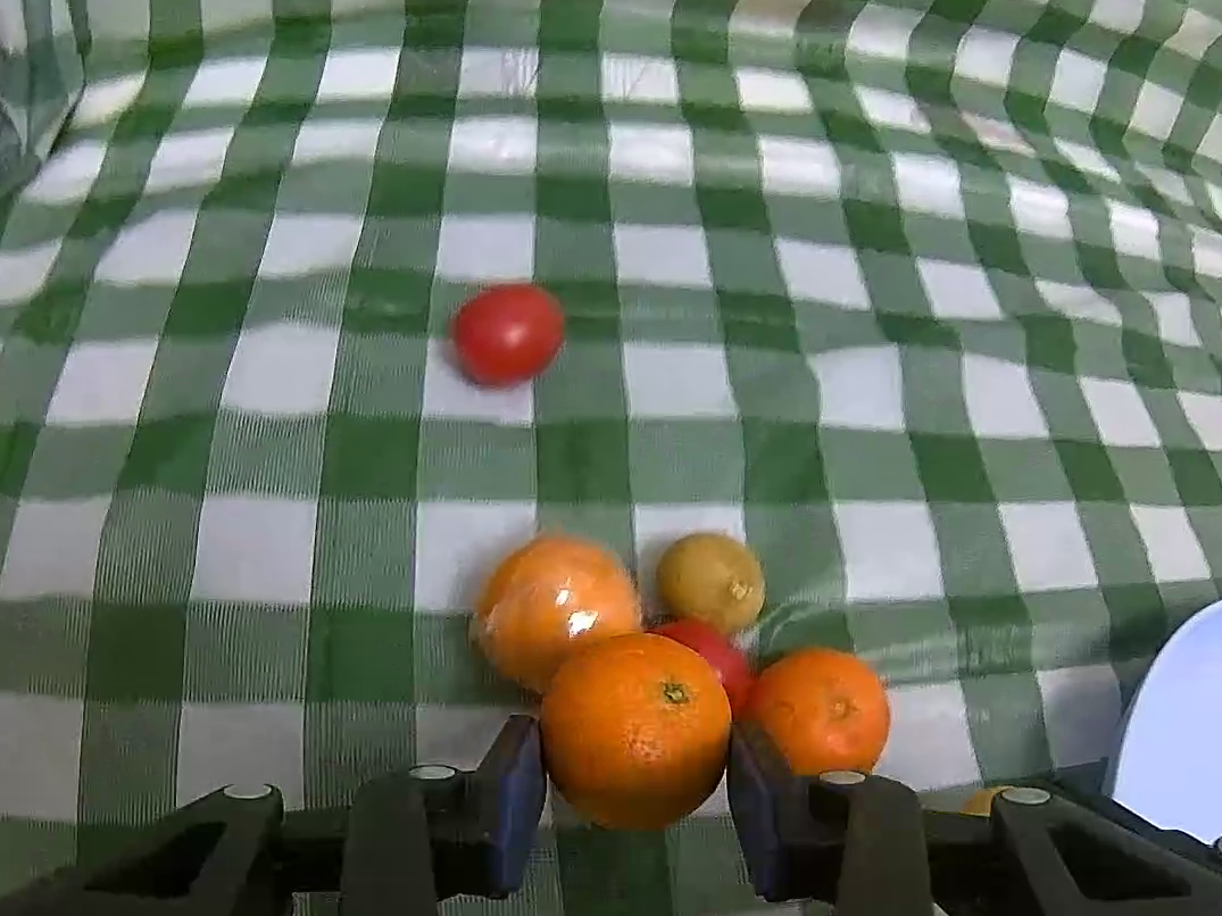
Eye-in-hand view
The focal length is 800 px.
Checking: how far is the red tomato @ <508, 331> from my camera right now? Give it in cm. 19.9 cm.
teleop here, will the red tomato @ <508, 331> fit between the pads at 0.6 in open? No.
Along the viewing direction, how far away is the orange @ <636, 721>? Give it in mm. 130 mm.
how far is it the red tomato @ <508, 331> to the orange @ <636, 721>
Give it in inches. 4.4 in.
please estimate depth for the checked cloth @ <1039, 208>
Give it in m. 0.285 m.
